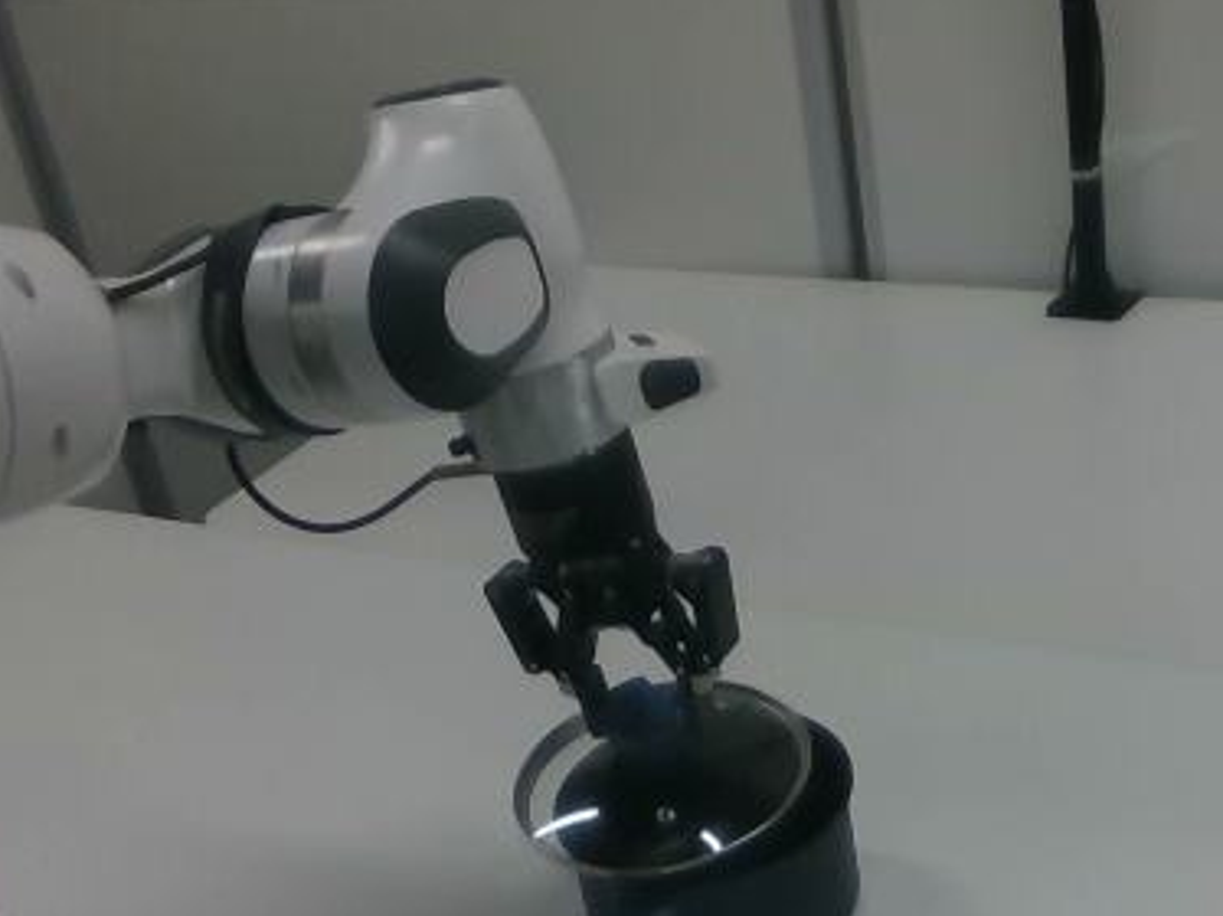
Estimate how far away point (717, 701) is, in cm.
107.6
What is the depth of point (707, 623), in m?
1.03
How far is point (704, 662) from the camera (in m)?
1.04
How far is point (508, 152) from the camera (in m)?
0.92
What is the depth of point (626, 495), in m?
1.01
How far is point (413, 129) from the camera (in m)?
0.90
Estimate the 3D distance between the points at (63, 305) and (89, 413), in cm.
3.7
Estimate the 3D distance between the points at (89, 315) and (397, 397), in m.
0.20
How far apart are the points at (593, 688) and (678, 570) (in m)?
0.10
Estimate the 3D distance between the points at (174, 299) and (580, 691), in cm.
30.8
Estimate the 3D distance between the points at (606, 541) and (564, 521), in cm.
2.4
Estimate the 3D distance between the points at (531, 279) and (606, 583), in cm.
17.9
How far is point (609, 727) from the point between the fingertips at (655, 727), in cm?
2.9
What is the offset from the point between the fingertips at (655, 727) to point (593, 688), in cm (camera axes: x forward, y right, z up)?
-0.1, -3.4, 2.2
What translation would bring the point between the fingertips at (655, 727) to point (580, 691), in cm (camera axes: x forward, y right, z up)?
-0.8, -4.1, 2.0
